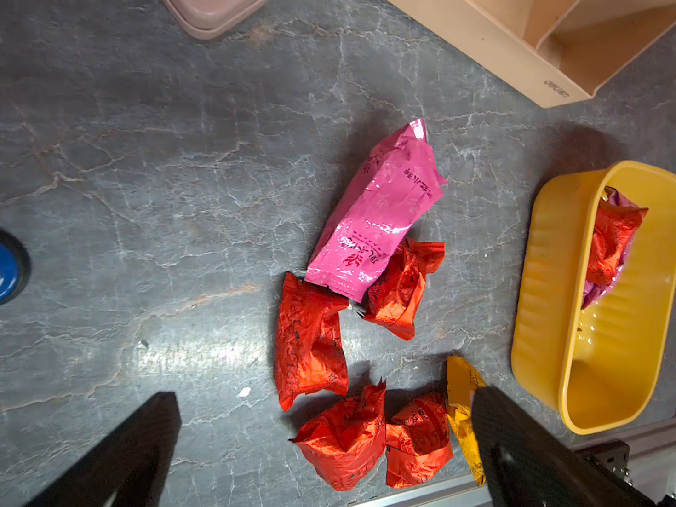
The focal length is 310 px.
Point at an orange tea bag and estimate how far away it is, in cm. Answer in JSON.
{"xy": [395, 293], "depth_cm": 23.3}
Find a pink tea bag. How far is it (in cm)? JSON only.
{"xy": [392, 191], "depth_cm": 21.3}
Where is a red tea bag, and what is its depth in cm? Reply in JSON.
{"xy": [309, 356], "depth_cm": 21.4}
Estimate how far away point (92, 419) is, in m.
0.199
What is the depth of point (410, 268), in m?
0.236
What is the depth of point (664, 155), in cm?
41.5
